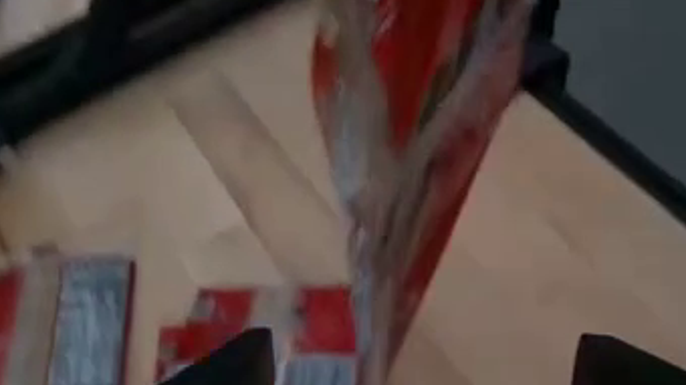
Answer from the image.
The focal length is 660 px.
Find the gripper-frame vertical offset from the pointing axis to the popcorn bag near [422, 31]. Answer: up by 2.1 inches
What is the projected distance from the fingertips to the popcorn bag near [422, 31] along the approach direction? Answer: approximately 1.2 inches
